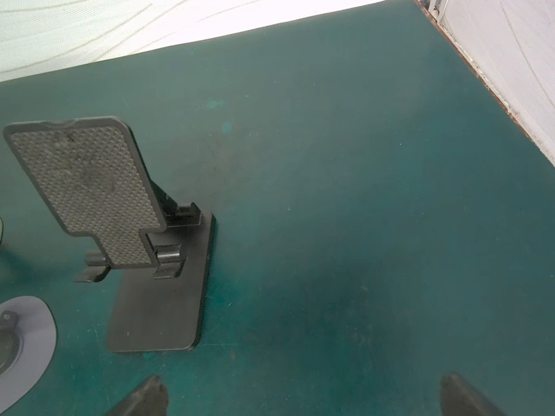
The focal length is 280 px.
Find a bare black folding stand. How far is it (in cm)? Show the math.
Location: (80, 159)
Edge pixels: (80, 119), (192, 347)
Size in the image = √((192 - 80)² + (347 - 119)²) = 254 px
Actual size ≈ 15.4 cm
Depth = focal length × actual size / size in the image = 280 × 15.4 / 254 = 17.0 cm
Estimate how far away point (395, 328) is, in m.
0.211
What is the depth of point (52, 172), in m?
0.161
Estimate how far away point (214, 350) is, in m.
0.212
